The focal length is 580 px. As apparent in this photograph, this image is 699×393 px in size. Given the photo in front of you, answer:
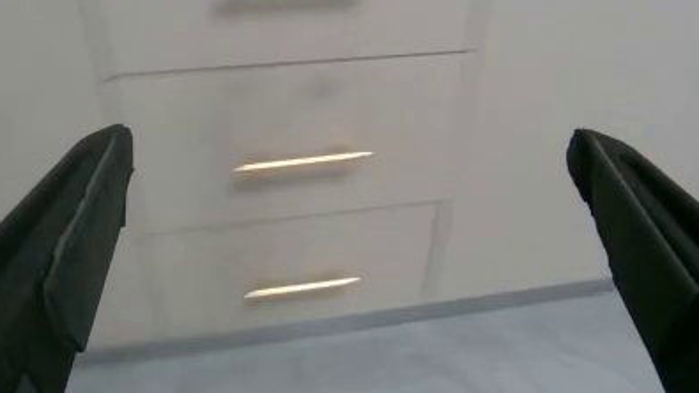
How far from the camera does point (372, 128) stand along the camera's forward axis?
0.698 m

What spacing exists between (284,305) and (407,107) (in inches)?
13.96

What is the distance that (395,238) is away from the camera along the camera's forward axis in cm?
82.4

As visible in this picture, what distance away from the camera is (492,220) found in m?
0.852

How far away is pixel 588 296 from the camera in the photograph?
1.111 meters

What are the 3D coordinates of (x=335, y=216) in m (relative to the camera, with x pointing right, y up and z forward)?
(-0.019, -0.026, 0.774)

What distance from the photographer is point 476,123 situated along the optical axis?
73.3cm

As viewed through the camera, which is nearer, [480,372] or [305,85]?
[305,85]

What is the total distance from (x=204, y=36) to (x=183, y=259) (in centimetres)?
31.5

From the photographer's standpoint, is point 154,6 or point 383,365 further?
point 383,365

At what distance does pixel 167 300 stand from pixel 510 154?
0.507m

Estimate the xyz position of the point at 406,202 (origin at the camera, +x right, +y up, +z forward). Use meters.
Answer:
(0.075, -0.007, 0.788)

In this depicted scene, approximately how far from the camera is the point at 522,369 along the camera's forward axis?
986 mm

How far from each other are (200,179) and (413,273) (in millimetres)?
361

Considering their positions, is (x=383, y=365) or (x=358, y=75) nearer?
(x=358, y=75)

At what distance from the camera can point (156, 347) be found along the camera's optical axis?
945 mm

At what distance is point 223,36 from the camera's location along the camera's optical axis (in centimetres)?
58.1

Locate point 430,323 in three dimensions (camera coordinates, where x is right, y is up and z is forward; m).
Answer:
(0.141, -0.219, 1.041)

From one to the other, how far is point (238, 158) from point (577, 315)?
2.357 feet

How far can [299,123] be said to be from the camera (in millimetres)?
668

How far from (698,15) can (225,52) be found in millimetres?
567
